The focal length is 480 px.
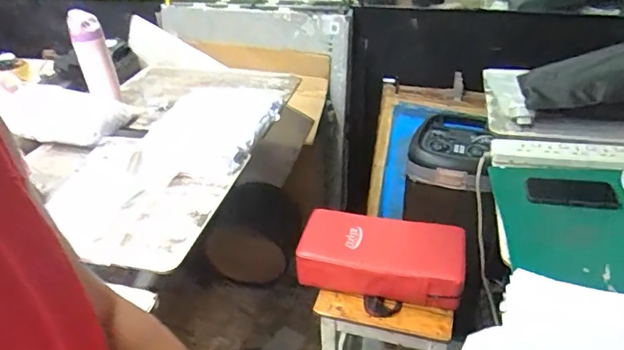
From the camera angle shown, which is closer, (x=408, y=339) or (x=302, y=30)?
(x=408, y=339)

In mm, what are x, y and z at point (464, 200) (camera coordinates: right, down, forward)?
(392, 66, 1230)

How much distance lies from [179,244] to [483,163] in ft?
2.366

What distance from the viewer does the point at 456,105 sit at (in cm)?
165.0

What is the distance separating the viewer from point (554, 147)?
1073 millimetres

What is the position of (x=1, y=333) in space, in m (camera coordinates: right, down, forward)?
(-0.124, 0.064, 0.192)

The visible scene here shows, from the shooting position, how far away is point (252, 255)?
1797 mm

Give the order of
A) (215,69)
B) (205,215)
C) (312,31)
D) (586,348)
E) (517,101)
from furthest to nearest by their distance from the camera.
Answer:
(312,31), (215,69), (517,101), (205,215), (586,348)

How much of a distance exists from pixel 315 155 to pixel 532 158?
0.847 metres

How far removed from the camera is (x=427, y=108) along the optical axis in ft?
5.518

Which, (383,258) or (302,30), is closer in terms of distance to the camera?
(383,258)

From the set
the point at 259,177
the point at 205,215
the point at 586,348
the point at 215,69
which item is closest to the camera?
the point at 586,348

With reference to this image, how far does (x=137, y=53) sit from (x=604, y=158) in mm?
1431

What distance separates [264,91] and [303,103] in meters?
0.419

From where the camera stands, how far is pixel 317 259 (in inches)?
45.72

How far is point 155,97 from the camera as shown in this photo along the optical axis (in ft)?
4.360

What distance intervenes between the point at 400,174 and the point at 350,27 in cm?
55.9

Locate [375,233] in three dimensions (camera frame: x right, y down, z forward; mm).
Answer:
(163, 152, 1232)

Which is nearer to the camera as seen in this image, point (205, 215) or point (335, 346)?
point (205, 215)

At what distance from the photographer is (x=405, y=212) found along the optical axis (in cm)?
131.9

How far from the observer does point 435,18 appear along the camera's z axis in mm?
1662

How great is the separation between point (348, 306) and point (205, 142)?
0.531 meters

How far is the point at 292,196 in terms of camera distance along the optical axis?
1.872m
